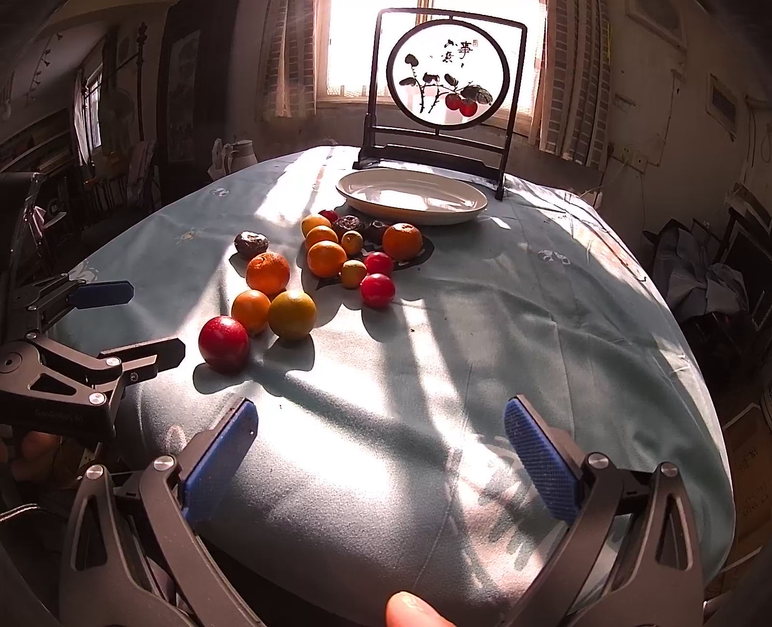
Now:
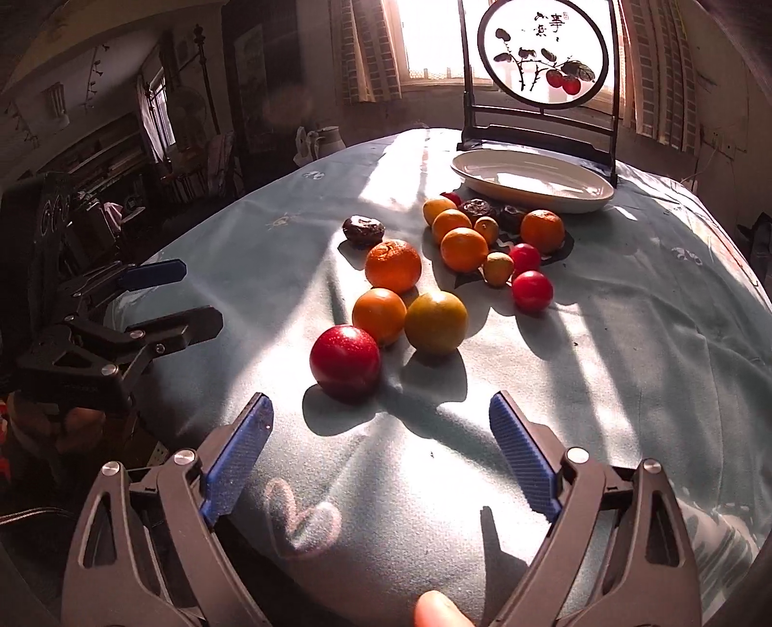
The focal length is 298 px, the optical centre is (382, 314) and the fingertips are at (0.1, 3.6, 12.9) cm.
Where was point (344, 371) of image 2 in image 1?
[220, 349]
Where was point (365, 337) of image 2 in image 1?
[236, 324]
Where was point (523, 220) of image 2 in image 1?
[384, 232]
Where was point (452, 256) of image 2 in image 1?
[315, 265]
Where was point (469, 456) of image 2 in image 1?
[308, 409]
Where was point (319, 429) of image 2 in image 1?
[203, 390]
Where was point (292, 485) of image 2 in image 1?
[184, 429]
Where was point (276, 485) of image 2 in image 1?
[174, 431]
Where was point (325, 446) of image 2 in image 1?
[206, 401]
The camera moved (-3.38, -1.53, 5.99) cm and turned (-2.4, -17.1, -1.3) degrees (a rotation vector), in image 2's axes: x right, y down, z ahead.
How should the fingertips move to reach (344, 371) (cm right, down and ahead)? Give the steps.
Same point in image 1: (220, 349)
Lens distortion: significant, but it mostly cancels in the depth
Corrected for the turn = (220, 349) rotated by (2.4, 17.1, 1.3) degrees = (322, 331)
Disparity in y = 331 - 371 = -40 px
Pixels from centre = 331 - 314 = 17 px
Depth = (focal length × move down - pixels from centre × move ahead) / disparity = (298 × (-1.53) - 17 × 5.99) / (-40) = (-455.94 - 101.83) / (-40) = -557.77 / (-40) = 13.9 cm
Right of the camera = (x - centre x) × depth / focal length = (344 - 382) × 13.9 / 298 = -1.8 cm
Down from the camera = (y - centre y) × depth / focal length = (371 - 314) × 13.9 / 298 = 2.7 cm
Offset = (right, down, depth) - fingertips = (-1.8, 2.7, 13.9) - (0.1, 3.6, 12.9) = (-1.9, -0.9, 1.0) cm
Between the fingers? maybe
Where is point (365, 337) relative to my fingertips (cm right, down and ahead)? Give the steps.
Same point in image 1: (236, 324)
Lens distortion: too large to triangulate
Depth by eye ≈ 15.8 cm
Right of the camera = (x - centre x) × depth / focal length = (365 - 382) × 15.8 / 298 = -0.9 cm
Down from the camera = (y - centre y) × depth / focal length = (337 - 314) × 15.8 / 298 = 1.2 cm
Offset = (right, down, depth) - fingertips = (-0.9, 1.2, 15.8) - (0.1, 3.6, 12.9) = (-1.0, -2.4, 2.9) cm
Between the fingers? no
